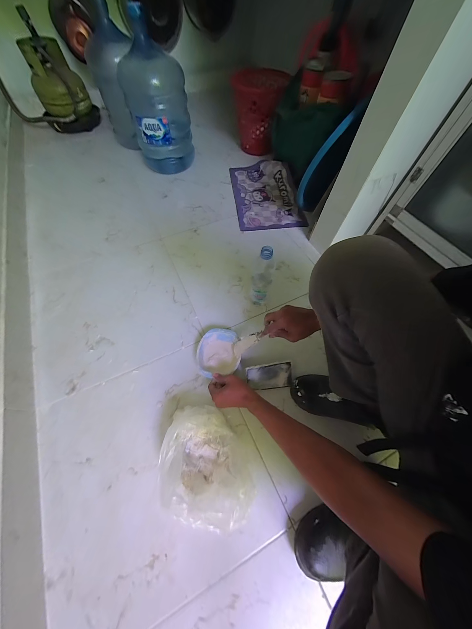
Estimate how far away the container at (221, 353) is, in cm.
62.0
